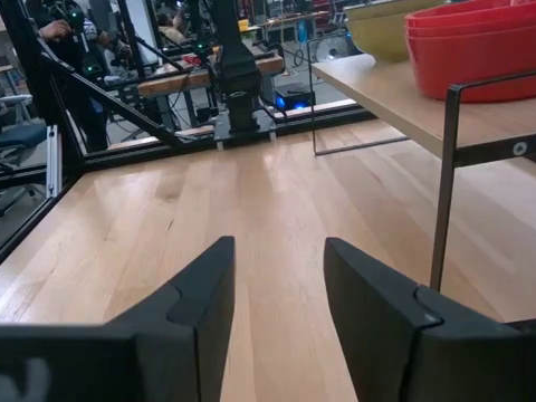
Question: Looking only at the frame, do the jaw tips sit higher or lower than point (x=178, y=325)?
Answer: Higher

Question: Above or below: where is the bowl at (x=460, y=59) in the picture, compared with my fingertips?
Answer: Above

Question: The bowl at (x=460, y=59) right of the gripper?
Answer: Yes

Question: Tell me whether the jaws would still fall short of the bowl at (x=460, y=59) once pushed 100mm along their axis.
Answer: Yes

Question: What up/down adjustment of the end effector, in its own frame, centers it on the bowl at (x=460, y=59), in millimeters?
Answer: Up by 61mm

